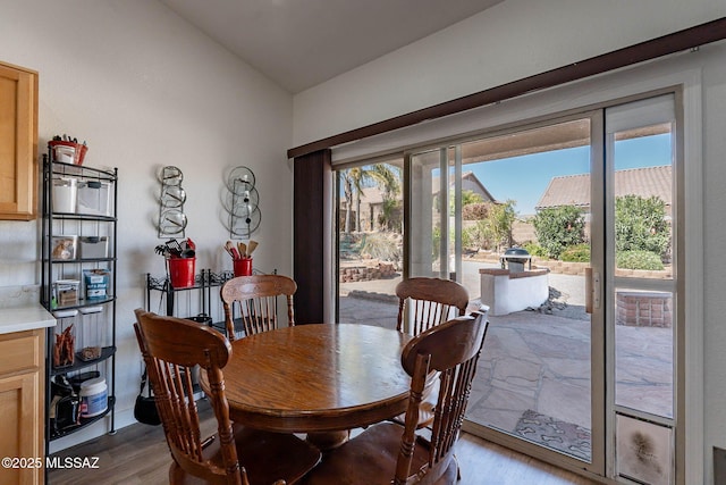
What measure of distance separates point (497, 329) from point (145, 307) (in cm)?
255

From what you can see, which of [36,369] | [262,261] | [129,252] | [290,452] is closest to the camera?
[290,452]

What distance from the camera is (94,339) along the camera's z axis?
235cm

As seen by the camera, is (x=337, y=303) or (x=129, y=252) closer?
(x=129, y=252)

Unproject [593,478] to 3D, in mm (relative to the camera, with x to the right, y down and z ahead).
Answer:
(1233, 1261, 1861)

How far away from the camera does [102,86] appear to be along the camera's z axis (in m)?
2.39

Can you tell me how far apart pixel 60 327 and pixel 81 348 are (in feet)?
0.60

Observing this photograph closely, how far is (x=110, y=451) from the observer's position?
2.15 metres

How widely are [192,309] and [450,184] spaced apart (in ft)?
7.50

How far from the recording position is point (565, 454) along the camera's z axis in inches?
77.7

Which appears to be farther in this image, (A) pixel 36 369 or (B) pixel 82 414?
(B) pixel 82 414

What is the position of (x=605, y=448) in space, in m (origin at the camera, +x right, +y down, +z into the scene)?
(1.28, 1.09, 1.84)

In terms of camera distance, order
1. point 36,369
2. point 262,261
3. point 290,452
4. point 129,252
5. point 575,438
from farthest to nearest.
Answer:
point 262,261, point 129,252, point 575,438, point 36,369, point 290,452

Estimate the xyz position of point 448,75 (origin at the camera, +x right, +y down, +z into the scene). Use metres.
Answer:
(0.59, -1.15, 2.40)

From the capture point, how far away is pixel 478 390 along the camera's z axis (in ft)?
8.20

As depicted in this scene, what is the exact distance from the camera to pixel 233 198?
314cm

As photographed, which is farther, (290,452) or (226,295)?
(226,295)

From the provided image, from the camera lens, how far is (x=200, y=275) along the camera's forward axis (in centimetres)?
282

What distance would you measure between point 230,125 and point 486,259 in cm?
246

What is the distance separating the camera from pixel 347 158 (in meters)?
3.18

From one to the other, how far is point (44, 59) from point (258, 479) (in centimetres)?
271

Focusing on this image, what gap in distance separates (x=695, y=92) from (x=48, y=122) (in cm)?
352

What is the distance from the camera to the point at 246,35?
2.84 m
